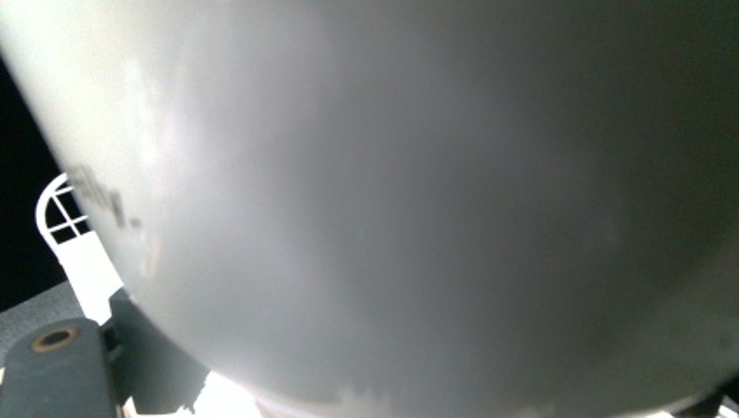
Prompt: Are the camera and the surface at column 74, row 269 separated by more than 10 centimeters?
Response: yes

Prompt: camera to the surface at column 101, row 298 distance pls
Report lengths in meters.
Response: 0.237 meters or so.

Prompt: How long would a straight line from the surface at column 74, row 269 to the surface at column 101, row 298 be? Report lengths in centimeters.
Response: My estimate is 4.3 centimeters.

